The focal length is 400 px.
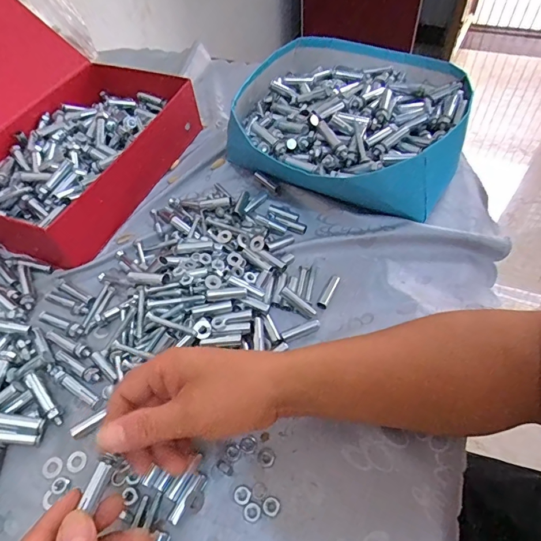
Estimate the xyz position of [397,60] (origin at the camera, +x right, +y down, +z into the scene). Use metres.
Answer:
(0.181, -0.299, 0.572)

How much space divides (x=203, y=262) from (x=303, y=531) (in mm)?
257

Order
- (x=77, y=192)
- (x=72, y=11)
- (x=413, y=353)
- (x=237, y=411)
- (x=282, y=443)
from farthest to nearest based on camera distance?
(x=72, y=11) > (x=77, y=192) > (x=282, y=443) > (x=413, y=353) > (x=237, y=411)

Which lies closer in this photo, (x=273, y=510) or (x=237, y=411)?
(x=237, y=411)

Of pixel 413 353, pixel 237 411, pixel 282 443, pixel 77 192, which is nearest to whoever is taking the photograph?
pixel 237 411

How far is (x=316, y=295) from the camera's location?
42.4 cm

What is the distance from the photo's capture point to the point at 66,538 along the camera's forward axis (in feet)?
0.751

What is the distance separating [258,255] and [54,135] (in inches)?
12.12

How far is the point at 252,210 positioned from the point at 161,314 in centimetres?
18.3

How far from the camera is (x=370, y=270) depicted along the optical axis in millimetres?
446

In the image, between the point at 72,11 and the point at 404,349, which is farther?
the point at 72,11

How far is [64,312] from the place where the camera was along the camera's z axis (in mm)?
425

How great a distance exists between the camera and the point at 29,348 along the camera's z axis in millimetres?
397

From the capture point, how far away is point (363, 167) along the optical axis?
0.431 metres

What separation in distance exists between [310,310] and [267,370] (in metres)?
0.136

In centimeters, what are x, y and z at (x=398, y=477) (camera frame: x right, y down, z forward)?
(10.2, 16.5, 32.1)

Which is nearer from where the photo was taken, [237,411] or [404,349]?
[237,411]

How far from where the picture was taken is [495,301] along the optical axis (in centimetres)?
42.1

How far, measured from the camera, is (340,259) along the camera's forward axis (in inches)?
17.95

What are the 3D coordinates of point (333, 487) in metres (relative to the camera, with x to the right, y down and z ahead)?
(0.050, 0.173, 0.320)

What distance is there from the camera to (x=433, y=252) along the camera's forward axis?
449 millimetres

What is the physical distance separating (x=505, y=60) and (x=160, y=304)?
2.586 meters

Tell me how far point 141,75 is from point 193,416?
0.515 m
